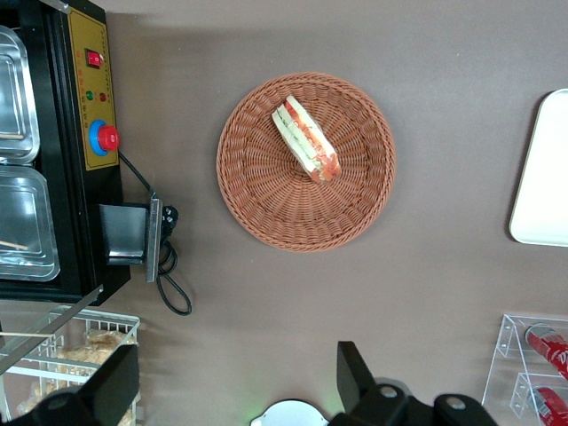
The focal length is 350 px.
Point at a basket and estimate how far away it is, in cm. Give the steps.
Pixel: (266, 200)
Edges: (216, 161), (395, 161)
Span in the image = 395 - 216 = 179 px
Actual span ~ 29.3 cm
Distance from the camera = focal length * actual span / span in the image = 350 * 29.3 / 179 = 57.3 cm
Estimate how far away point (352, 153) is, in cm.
59.5
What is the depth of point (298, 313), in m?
0.696
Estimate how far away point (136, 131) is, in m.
0.626
